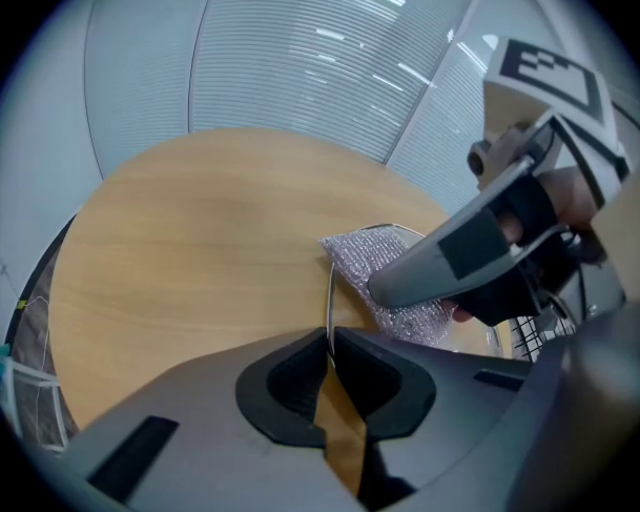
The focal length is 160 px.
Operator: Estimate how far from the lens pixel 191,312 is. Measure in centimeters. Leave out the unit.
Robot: 9
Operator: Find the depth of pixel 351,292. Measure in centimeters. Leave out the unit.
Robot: 15
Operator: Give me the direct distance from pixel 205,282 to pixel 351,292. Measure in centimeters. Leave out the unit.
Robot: 13
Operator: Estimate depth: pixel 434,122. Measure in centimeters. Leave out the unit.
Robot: 51
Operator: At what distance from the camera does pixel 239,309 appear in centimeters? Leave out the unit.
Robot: 11
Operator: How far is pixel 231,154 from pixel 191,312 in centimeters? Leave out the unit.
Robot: 33
